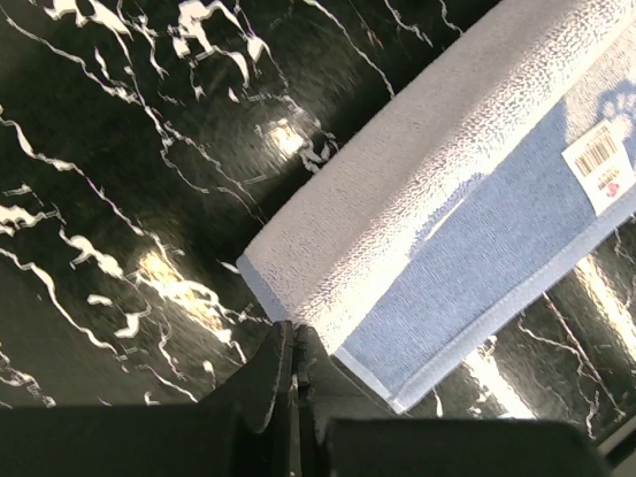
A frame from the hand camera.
Question: Measure the width of the barcode label at (596,158) from the image.
a: 72 mm
b: 34 mm
Answer: b

Question: How far off is the barcode label at (596,158) from whoever took this picture?
a: 256 mm
b: 118 mm
Answer: a

Question: I'm wondering how far the barcode label at (596,158) is from the light blue towel at (527,223).
a: 53 mm
b: 143 mm
c: 87 mm
Answer: a

